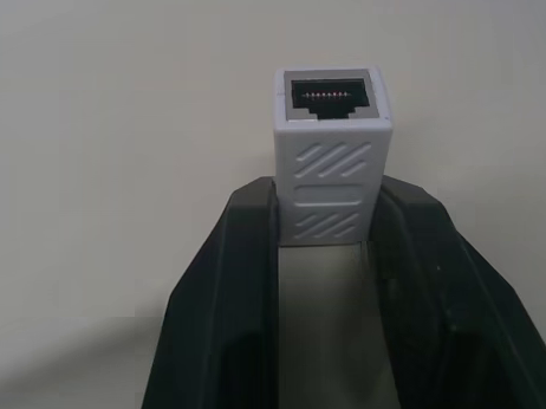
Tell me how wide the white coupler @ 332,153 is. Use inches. Probably around 0.8 in.
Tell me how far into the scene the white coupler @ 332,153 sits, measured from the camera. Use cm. That's 8.0 cm.
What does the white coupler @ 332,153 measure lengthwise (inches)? About 1.4 in, I think.
